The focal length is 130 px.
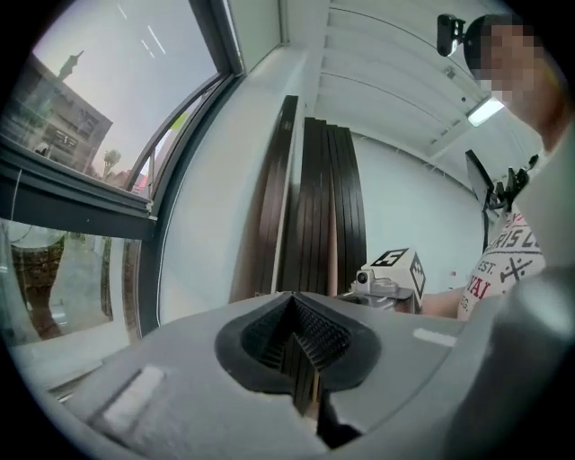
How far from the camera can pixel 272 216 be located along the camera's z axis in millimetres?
440

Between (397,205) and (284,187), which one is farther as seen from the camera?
(397,205)

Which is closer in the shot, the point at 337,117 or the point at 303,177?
the point at 303,177

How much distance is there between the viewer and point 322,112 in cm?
152.3

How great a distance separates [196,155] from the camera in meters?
0.43

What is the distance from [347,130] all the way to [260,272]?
81.7 cm

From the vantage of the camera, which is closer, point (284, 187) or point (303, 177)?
point (284, 187)

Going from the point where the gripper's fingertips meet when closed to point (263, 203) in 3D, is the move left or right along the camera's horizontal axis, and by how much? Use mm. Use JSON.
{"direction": "left", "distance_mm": 92}

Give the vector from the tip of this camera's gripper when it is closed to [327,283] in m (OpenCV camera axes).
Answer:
(0.151, 0.178, 0.409)

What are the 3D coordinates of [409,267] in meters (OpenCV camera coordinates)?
(0.147, 0.049, 0.129)

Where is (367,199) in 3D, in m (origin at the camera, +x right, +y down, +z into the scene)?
(0.974, -0.350, 1.525)

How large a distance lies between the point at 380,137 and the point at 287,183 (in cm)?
201.8

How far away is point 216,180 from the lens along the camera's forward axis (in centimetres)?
42.3

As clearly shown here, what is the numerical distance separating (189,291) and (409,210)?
2.29m

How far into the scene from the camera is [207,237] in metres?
0.40

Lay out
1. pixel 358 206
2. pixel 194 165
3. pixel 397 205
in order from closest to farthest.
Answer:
pixel 194 165 → pixel 358 206 → pixel 397 205

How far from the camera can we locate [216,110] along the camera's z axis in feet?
1.41

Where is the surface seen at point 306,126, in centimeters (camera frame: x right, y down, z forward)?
(9.8, -54.0, 62.2)

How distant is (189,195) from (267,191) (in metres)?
0.28

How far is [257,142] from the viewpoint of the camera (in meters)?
0.45

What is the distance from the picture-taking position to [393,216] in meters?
1.47

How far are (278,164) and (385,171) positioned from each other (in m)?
1.85

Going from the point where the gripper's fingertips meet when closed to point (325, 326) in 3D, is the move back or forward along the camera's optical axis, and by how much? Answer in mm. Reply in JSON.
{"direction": "back", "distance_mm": 42}

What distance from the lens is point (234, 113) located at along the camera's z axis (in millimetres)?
465

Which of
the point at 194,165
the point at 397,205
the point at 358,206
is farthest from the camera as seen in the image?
the point at 397,205

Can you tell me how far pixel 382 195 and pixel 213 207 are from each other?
1.86 meters

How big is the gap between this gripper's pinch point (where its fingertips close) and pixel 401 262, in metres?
0.15
